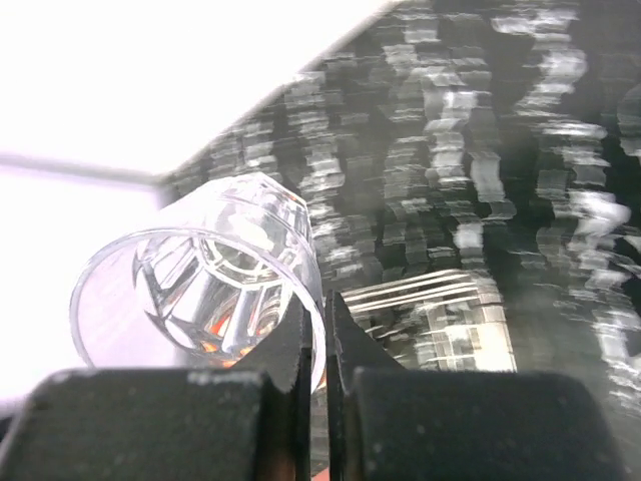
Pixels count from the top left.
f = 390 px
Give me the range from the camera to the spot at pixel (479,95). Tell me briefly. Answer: Depth: 45cm.
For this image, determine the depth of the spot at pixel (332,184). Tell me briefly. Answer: Around 60cm.
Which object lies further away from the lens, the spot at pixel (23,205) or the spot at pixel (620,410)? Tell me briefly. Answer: The spot at pixel (23,205) is the more distant one.
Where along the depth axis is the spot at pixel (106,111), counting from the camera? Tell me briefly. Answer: The depth is 74cm.
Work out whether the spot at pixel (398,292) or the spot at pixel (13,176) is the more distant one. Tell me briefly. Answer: The spot at pixel (13,176) is further.
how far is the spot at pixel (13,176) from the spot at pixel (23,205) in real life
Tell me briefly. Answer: Close to 6cm.
